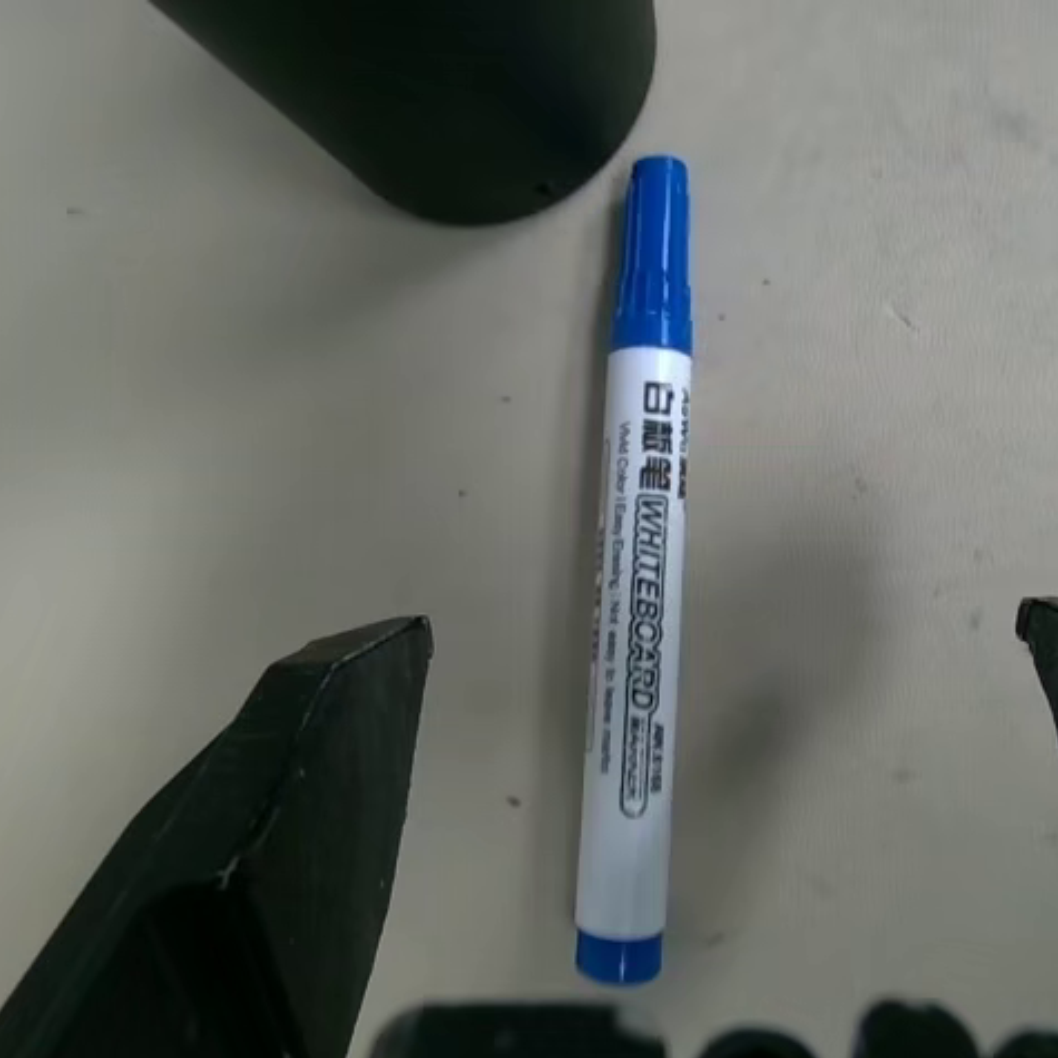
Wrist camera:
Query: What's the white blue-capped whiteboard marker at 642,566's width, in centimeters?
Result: approx. 1.2 cm
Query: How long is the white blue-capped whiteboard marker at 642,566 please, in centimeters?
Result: approx. 12.6 cm
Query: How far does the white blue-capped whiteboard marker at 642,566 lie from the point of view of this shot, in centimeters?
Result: approx. 13.1 cm
